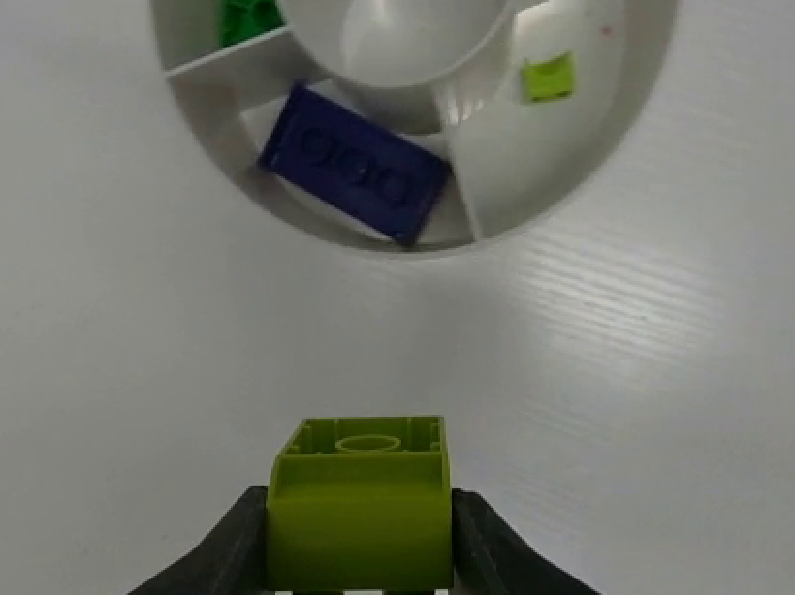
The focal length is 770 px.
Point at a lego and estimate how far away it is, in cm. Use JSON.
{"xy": [330, 152], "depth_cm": 26.2}
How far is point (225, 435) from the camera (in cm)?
33.7
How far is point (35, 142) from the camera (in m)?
0.321
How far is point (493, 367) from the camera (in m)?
0.316
